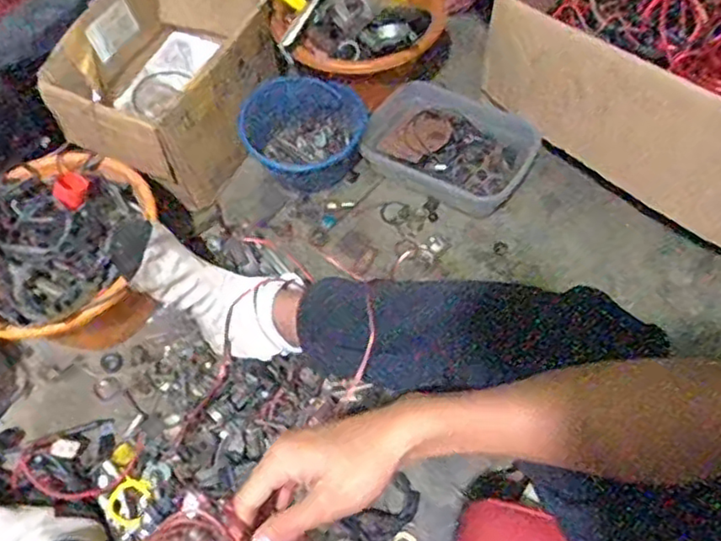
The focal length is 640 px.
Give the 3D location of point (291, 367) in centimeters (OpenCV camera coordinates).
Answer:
(-9.0, 12.8, 83.5)

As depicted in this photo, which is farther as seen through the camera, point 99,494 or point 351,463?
point 99,494

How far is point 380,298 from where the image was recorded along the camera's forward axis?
2.071 feet

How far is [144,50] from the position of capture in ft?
3.32

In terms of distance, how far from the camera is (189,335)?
2.820 ft

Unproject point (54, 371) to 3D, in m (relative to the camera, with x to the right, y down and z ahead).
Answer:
(-0.408, 0.134, 0.848)

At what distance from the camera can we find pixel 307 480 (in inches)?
16.74

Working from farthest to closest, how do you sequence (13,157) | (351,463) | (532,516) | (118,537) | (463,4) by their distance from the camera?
(463,4)
(13,157)
(118,537)
(532,516)
(351,463)

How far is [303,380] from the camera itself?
2.742 feet

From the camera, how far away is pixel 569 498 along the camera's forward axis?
488mm

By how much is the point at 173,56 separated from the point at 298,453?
2.659 feet

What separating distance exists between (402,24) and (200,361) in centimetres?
55.4

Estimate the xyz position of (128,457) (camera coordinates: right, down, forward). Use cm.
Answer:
(-28.6, 23.1, 78.3)

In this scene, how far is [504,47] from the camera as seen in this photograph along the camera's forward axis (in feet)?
3.06

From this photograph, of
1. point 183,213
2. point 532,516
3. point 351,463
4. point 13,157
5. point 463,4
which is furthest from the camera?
point 463,4

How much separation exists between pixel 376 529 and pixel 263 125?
24.42 inches

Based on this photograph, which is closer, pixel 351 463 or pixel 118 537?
pixel 351 463

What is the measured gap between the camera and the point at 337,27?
937 mm

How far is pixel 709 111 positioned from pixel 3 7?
0.94m

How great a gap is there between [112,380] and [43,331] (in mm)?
159

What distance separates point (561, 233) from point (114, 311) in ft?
2.19

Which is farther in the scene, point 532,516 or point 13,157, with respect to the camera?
point 13,157

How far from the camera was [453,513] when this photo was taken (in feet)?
2.47
